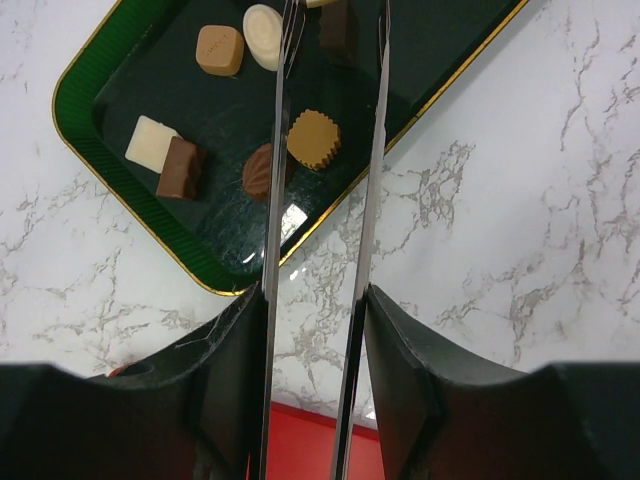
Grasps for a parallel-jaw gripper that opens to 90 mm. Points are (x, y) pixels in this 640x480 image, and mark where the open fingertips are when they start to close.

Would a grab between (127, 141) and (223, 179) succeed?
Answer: Yes

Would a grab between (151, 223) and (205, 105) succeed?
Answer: No

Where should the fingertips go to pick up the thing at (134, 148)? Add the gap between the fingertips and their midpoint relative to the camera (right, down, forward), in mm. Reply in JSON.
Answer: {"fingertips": [[122, 129], [232, 194]], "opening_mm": 87, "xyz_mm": [-89, -50, 244]}

